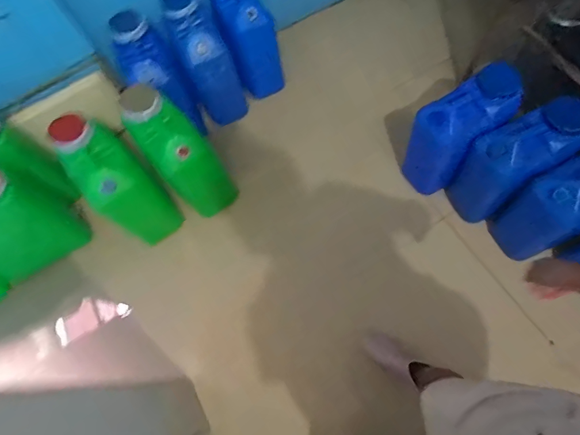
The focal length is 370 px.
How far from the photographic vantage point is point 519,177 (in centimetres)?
98.4

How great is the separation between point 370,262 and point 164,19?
1.18 meters

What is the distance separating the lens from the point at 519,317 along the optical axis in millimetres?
1148

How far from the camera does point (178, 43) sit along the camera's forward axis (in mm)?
1353

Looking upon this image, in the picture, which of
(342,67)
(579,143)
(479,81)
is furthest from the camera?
(342,67)

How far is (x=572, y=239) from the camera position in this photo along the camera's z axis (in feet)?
3.27

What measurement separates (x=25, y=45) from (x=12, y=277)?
78.8 centimetres

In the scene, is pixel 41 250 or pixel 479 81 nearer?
pixel 479 81

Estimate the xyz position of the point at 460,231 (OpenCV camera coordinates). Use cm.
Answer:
(60.8, 4.9, 127.9)

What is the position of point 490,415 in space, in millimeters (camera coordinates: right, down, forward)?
(364, 360, 647)

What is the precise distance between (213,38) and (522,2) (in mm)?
1037

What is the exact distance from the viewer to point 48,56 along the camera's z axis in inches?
49.89

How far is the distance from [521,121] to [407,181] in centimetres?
50.6

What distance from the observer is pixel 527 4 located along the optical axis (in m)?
1.06

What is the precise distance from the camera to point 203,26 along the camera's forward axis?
135.2cm

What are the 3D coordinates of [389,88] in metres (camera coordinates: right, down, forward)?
(0.399, -0.511, 1.445)

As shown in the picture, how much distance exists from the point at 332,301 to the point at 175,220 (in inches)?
28.45

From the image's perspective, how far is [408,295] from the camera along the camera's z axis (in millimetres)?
1501

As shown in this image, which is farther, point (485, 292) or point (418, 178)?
point (418, 178)

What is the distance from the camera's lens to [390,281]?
1535mm

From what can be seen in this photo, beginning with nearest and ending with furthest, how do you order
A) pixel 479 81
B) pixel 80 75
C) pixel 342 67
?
1. pixel 479 81
2. pixel 80 75
3. pixel 342 67

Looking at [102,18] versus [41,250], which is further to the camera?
[41,250]

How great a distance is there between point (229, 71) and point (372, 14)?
58.4 cm
